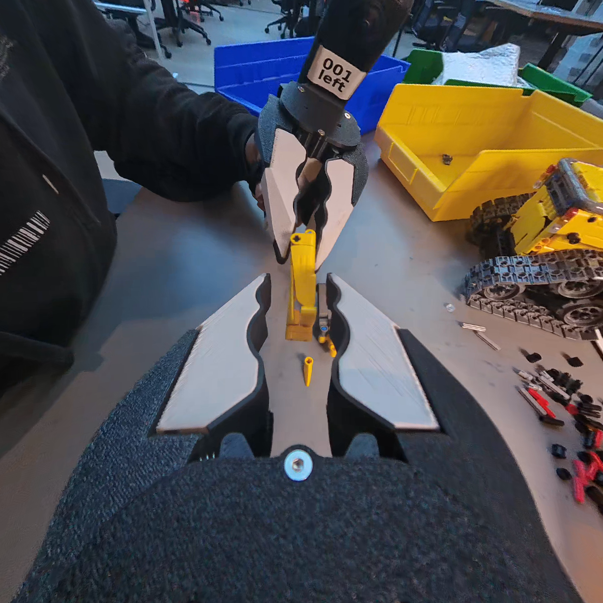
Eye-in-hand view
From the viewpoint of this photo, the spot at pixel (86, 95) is 27 cm away.
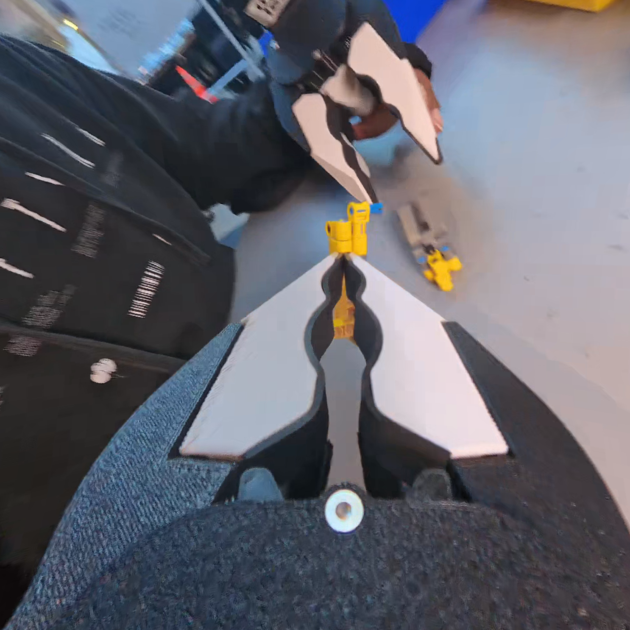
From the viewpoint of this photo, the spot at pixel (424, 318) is 9 cm away.
